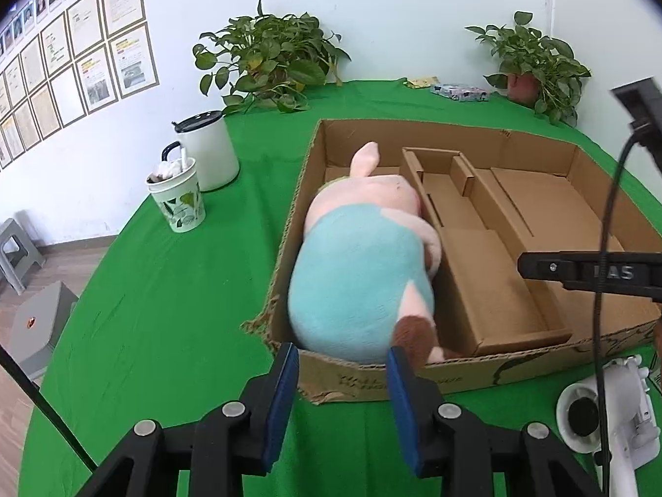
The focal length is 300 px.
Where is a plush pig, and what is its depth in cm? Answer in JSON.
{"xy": [363, 271], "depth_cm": 15.3}
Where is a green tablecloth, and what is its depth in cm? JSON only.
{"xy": [168, 301], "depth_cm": 27.0}
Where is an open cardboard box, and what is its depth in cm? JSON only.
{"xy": [500, 365], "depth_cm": 15.3}
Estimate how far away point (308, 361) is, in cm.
15.1
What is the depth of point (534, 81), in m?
0.71
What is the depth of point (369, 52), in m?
0.87
